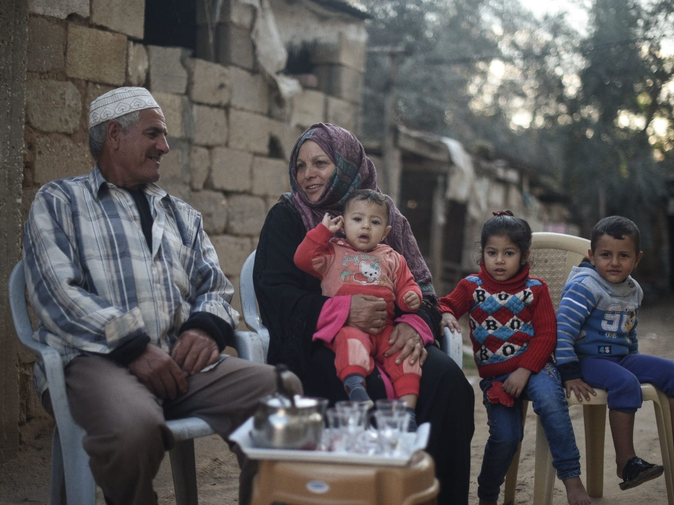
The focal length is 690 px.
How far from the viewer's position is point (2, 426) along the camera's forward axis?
3520 mm

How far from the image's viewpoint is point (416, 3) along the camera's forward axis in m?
14.4

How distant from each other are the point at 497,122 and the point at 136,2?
1789 cm

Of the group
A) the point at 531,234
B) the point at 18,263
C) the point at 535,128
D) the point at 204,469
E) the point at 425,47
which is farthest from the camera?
the point at 535,128

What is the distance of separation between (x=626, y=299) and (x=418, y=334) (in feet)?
3.25

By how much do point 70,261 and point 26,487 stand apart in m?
1.62

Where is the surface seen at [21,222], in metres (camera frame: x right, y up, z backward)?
(-1.71, 0.16, -3.76)

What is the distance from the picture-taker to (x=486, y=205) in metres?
12.6

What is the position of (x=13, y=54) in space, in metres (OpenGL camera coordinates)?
(-1.63, 1.00, -3.51)

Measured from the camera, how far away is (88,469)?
2.21 m

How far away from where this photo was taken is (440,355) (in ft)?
8.35

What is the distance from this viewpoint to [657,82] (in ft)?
41.9

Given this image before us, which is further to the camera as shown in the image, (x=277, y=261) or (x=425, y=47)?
(x=425, y=47)

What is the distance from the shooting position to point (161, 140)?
2688 mm

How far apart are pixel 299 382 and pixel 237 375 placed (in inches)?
9.7

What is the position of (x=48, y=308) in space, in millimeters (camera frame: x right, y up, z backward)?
(-964, -186, -2313)

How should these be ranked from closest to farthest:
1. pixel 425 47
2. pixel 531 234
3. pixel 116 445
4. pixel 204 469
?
pixel 116 445 < pixel 531 234 < pixel 204 469 < pixel 425 47

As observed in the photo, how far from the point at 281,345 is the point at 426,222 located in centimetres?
956

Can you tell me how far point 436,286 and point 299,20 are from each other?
17.7 feet

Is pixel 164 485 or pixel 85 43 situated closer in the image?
pixel 164 485

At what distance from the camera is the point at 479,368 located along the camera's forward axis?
2.86 m

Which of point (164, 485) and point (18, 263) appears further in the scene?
point (164, 485)

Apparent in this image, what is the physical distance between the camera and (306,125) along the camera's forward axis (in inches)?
265
